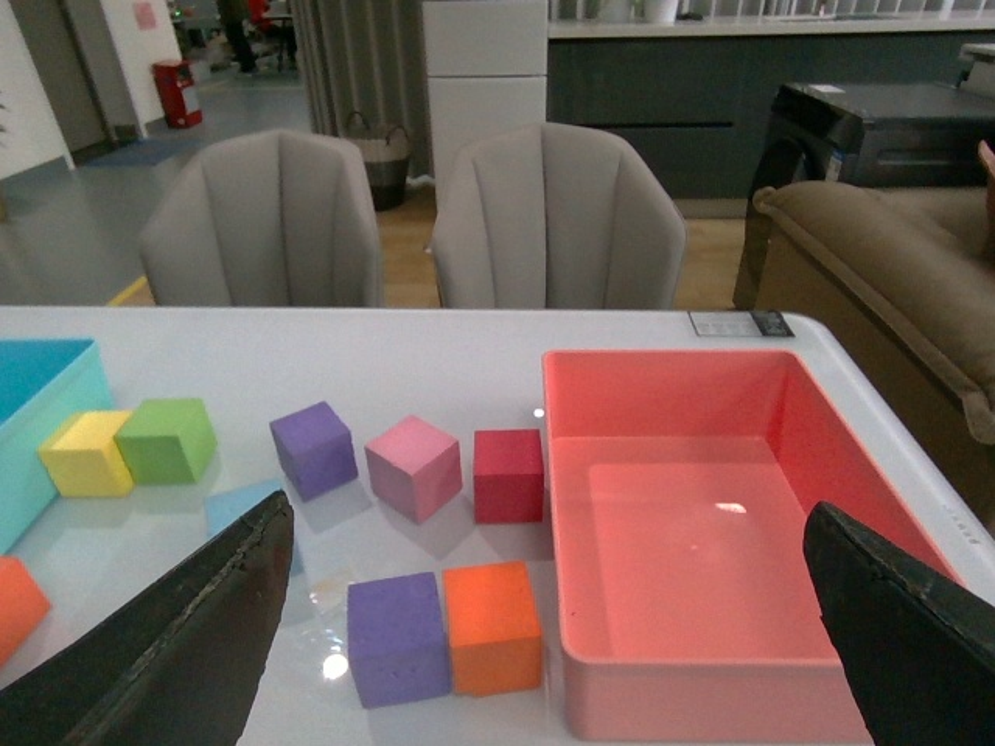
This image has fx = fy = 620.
Question: lateral offset of the purple block near (397, 634) from the end effector's fingertips. I need it in inches. Answer in a sentence.
Answer: I'd say 2.9 inches to the left.

Question: In the hand cam, gripper up or down to aim squarely at the purple block near (397, 634)? Answer in a sentence.
Answer: Shift down.

Question: How far must I push the gripper forward so the fingertips line up with the purple block near (397, 634)? I need it in inches. Tell me briefly.
Answer: Approximately 7.3 inches.

